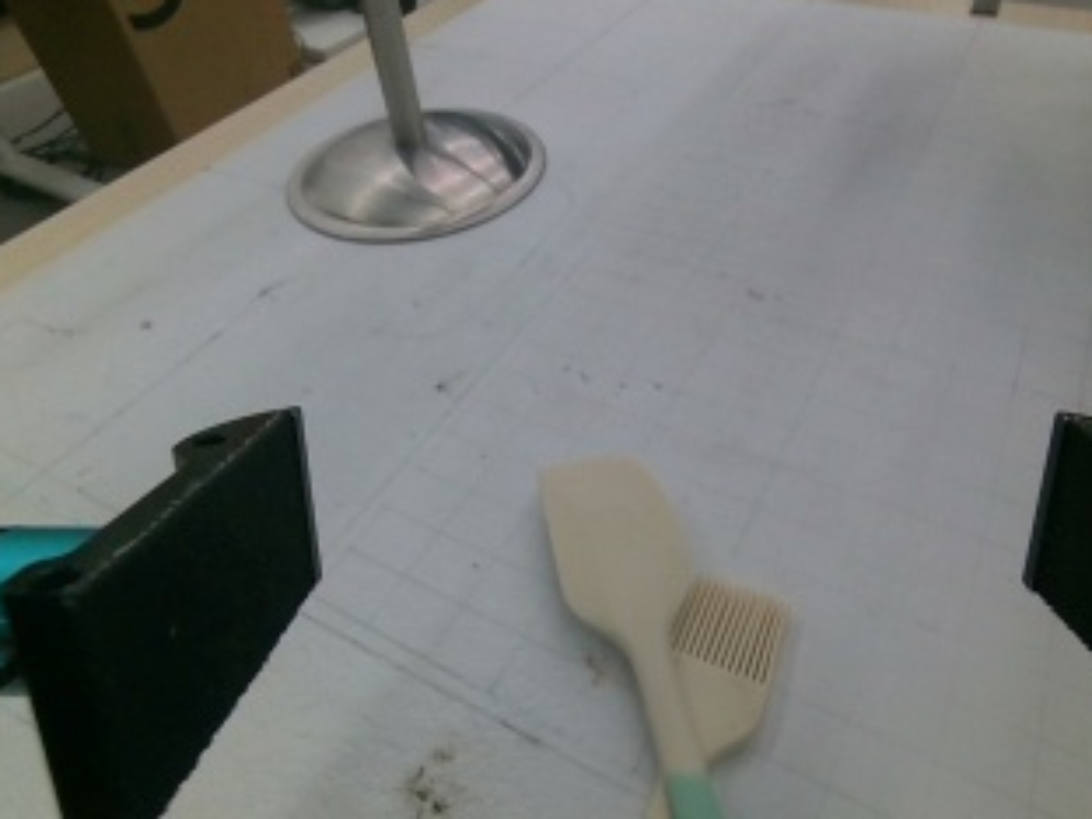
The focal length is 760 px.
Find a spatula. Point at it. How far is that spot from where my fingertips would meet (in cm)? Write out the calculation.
Where the fingertips would meet: pixel (660, 447), depth ≈ 11.4 cm
Spatula: pixel (733, 621), depth ≈ 23.1 cm
Ahead = object depth - fingertip depth = 23.1 - 11.4 = 11.7 cm
Right of the fingertips ≈ 3.2 cm
Down from the fingertips ≈ 6.1 cm
Total distance = sqrt(ahead^2 + right^2 + down^2) = sqrt(11.7^2 + 3.2^2 + 6.1^2) = 13.6 cm
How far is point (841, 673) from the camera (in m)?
0.22
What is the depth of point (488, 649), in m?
0.23
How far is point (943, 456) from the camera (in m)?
0.28
